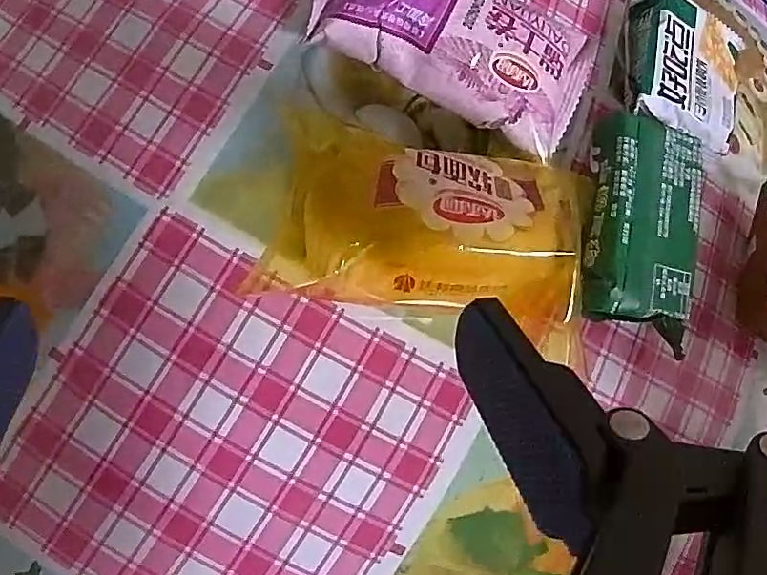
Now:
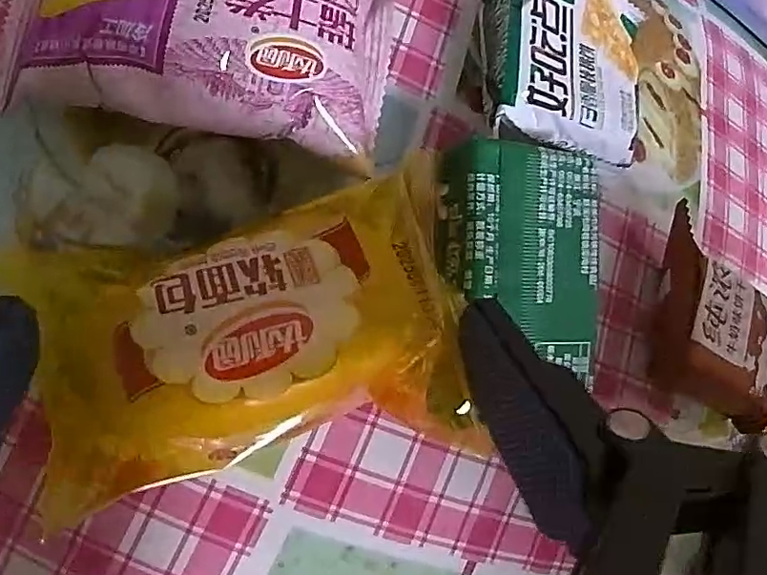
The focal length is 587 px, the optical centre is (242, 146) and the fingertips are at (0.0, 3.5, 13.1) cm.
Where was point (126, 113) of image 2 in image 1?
[390, 75]
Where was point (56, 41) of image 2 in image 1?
[361, 6]
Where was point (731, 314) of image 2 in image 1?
out of view
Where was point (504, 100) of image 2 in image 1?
[642, 91]
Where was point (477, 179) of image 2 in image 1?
[623, 141]
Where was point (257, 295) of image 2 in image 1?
[475, 188]
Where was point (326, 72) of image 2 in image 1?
[538, 90]
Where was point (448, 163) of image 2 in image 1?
[601, 133]
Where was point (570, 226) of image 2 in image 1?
[682, 186]
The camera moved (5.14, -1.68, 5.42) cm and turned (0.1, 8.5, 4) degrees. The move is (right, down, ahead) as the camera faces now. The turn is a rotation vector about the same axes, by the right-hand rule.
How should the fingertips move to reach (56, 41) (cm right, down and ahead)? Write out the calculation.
In image 1: (361, 6)
Lens distortion: small
With the camera's turn undone = (361, 6) rotated by (-0.1, -8.5, -4) degrees = (263, 5)
Parallax in x = 263 - 56 = 207 px
Pixels from centre = 263 - 242 = 21 px
Depth = (focal length * move right - pixels from centre * move ahead) / parallax = (587 * 5.14 - 21 * 5.42) / 207 = (3017.18 - 113.82) / 207 = 2903.36 / 207 = 14.0 cm
Right of the camera ~ -4.7 cm
Down from the camera ~ -2.6 cm
From the fingertips = (right, down, depth) - fingertips = (-4.7, -2.6, 14.0) - (0.0, 3.5, 13.1) = (-4.7, -6.1, 0.9) cm
Between the fingers? no
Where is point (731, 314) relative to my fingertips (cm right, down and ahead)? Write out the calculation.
In image 1: out of view, so can't triangulate
Depth ~ 13.7 cm
Right of the camera ~ 16.1 cm
Down from the camera ~ 5.5 cm
From the fingertips = (right, down, depth) - fingertips = (16.1, 5.5, 13.7) - (0.0, 3.5, 13.1) = (16.1, 2.0, 0.6) cm
Between the fingers? no
